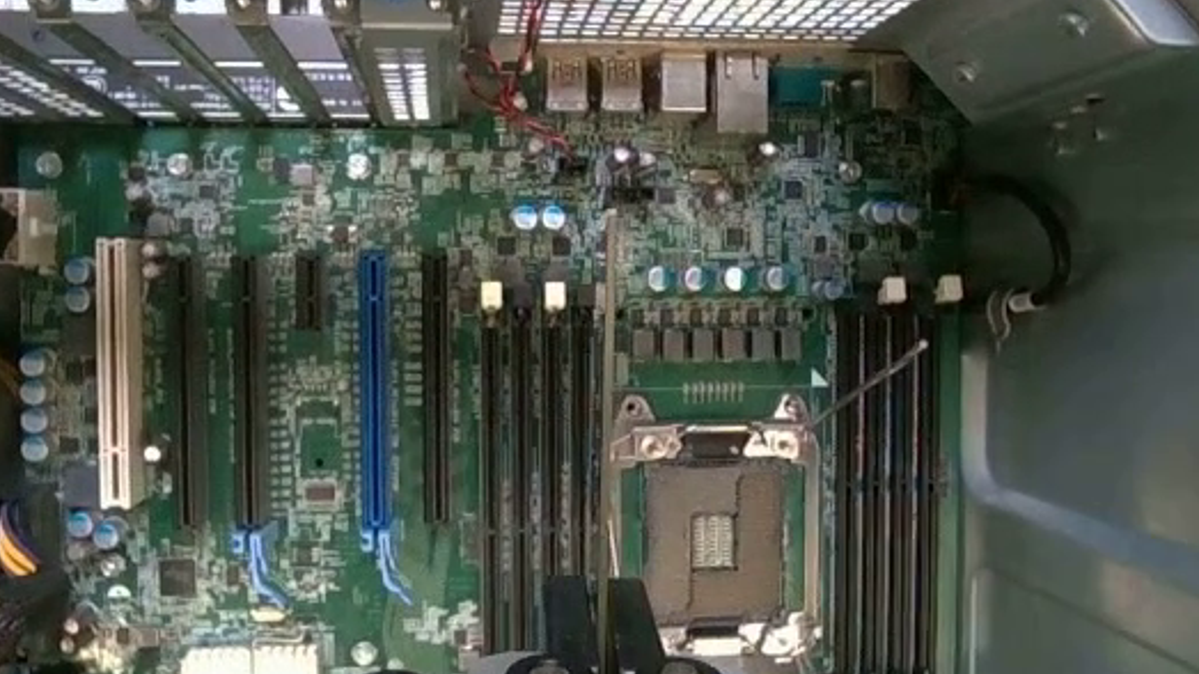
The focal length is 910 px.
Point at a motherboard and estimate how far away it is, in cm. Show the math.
Location: (367, 381)
Edges: (26, 463), (838, 397)
Apparent size = √((838 − 26)² + (463 − 397)²) = 815 px
True size ≈ 27.3 cm
Distance = focal length × true size / apparent size = 910 × 27.3 / 815 = 30.5 cm
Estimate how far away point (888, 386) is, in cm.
31.7
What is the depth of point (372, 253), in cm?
29.8
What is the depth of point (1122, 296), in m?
0.243
